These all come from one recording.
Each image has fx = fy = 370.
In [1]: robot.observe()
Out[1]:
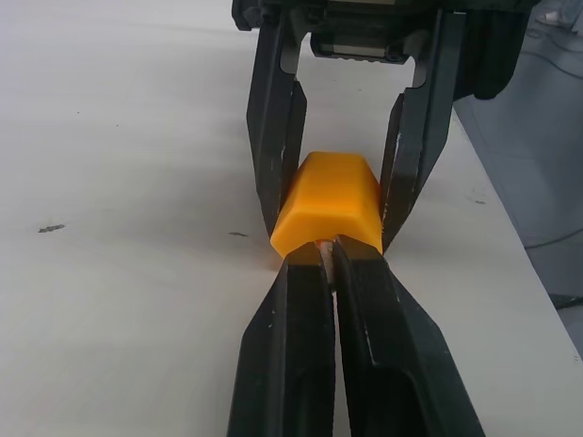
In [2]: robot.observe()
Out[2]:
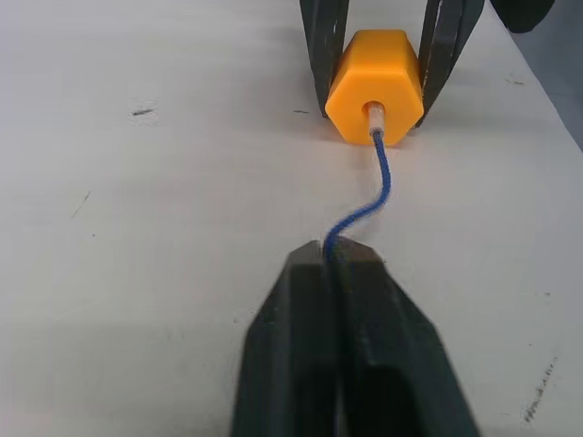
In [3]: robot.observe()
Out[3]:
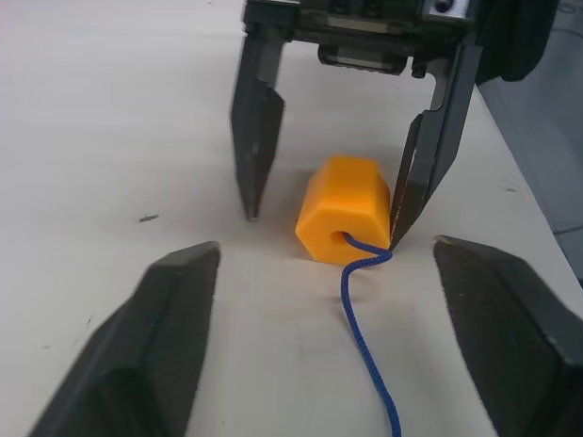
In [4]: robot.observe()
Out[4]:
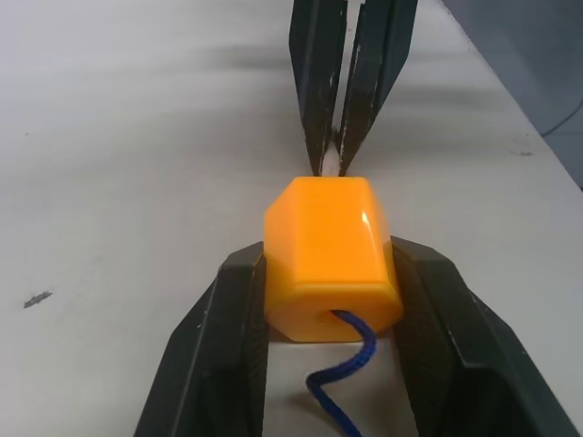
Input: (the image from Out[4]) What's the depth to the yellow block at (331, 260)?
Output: Maybe 0.076 meters.
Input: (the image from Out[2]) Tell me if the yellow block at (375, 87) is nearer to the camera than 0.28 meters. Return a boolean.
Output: True
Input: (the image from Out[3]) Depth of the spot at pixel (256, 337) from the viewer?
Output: Depth: 0.121 meters.
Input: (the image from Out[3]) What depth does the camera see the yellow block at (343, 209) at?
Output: Estimated at 0.121 meters.
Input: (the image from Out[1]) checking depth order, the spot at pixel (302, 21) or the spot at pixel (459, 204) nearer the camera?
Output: The spot at pixel (302, 21) is the nearer one.
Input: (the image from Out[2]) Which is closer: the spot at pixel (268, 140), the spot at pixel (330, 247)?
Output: Closer: the spot at pixel (330, 247)
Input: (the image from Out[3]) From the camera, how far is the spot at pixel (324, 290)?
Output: That's 0.134 meters.
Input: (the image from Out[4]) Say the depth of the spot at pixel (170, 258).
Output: Maybe 0.110 meters.
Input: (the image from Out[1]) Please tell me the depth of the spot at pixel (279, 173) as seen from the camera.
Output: Roughly 0.108 meters.
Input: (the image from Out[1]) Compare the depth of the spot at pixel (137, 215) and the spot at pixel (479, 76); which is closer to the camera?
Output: The spot at pixel (479, 76).
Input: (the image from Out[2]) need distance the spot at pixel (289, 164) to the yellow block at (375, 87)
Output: Best guess: 0.039 meters.
